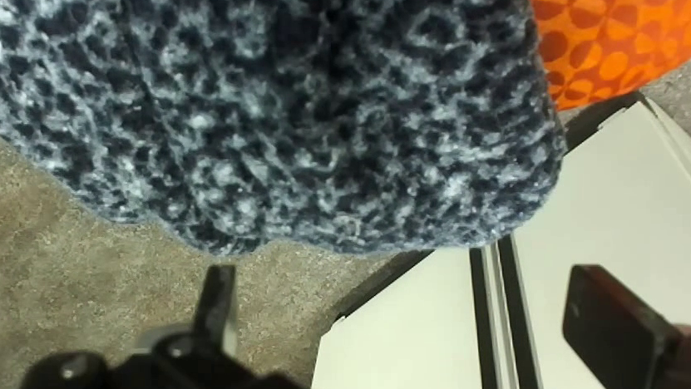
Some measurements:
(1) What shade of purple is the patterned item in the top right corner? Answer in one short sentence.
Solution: The patterned item in the top right corner is orange, not purple.
(2) Order the point at (26, 336) and the fleece at pixel (244, 74) by distance to the camera: which is closest?
Solution: fleece at pixel (244, 74)
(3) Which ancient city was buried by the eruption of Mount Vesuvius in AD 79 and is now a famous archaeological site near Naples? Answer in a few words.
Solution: Pompeii
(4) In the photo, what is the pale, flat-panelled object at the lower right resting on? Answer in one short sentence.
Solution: It is resting on the speckled brownish-grey surface.
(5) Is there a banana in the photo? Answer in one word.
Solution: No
